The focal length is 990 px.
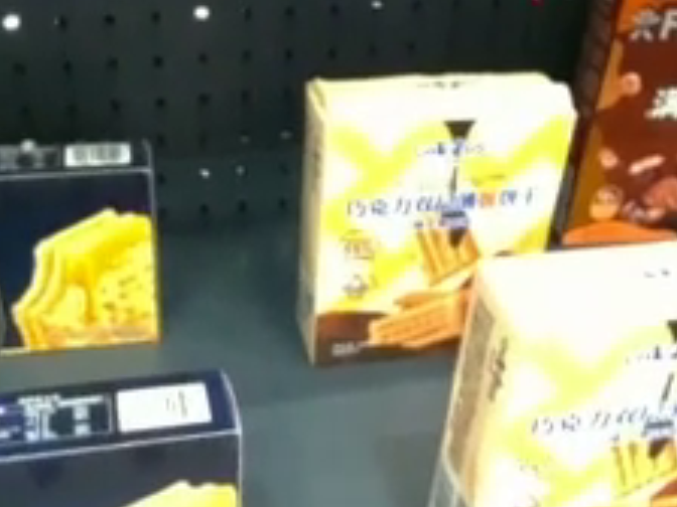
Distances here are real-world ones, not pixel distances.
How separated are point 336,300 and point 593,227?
0.21 meters

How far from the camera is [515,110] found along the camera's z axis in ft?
1.65

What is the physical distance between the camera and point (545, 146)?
52.2cm

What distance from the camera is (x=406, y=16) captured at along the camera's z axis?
0.60 metres

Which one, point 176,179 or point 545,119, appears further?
point 176,179

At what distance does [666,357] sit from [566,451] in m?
0.05

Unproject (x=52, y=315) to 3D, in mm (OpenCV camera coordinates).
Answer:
(-154, 34, 523)

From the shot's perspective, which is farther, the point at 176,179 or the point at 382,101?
the point at 176,179

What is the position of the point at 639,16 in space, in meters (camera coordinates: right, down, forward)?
(0.165, -0.130, 0.567)

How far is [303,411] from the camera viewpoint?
20.57 inches

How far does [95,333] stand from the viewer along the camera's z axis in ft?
1.77

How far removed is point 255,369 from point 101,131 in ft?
0.56

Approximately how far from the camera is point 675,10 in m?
0.57

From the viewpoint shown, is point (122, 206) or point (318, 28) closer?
point (122, 206)

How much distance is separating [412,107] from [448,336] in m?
0.15

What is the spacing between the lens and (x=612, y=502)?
1.350ft

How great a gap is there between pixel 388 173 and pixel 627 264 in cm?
15.9

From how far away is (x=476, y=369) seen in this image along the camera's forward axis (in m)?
0.38

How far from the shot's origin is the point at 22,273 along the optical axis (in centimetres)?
50.1

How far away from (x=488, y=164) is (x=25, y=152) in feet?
0.77

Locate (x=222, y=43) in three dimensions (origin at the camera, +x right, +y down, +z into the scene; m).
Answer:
(-0.068, -0.118, 0.575)
